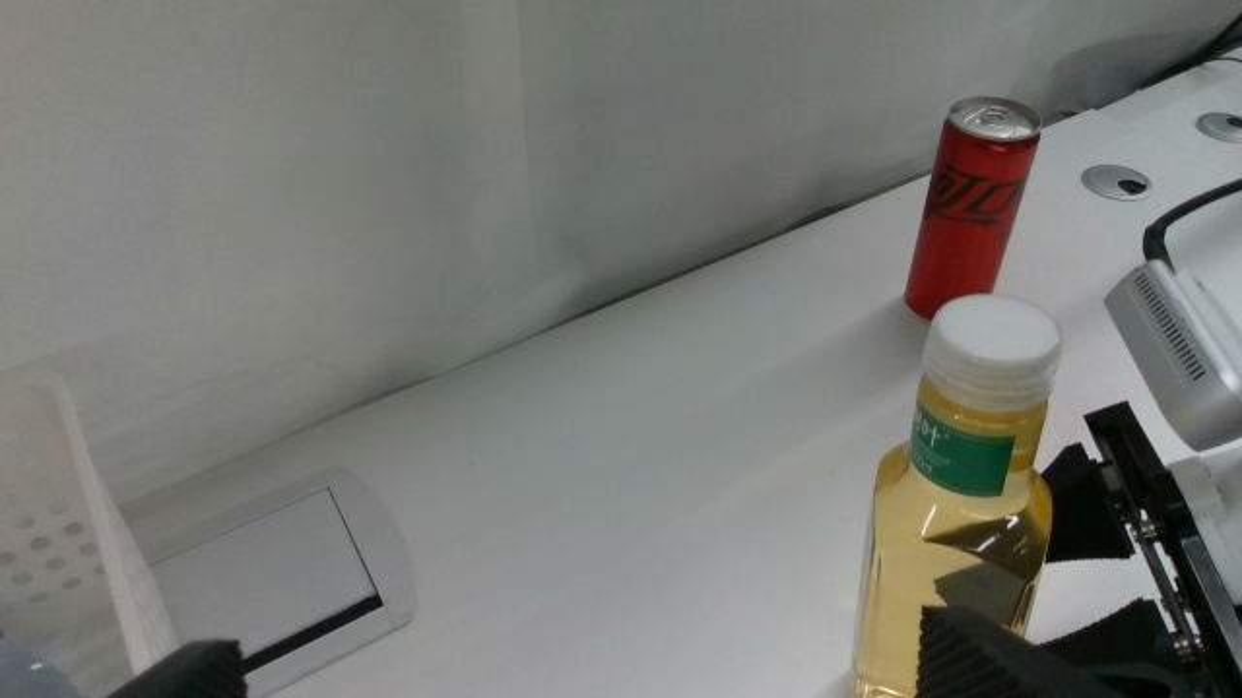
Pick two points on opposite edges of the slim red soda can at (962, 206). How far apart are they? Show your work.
Real size ≈ 5.1 cm
Opposite edges: (928, 197), (1012, 221)
Apparent size = sqrt((1012 - 928)^2 + (221 - 197)^2) = 87 px
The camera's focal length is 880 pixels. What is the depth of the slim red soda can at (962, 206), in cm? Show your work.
Depth = focal length * real size / apparent size = 880 * 5.1 / 87 = 51.6 cm
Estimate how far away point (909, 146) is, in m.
0.738
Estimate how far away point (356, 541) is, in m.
0.473
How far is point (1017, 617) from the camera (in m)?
0.282
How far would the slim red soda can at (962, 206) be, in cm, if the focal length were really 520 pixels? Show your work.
Depth = focal length * real size / apparent size = 520 * 5.1 / 87 = 30.5 cm
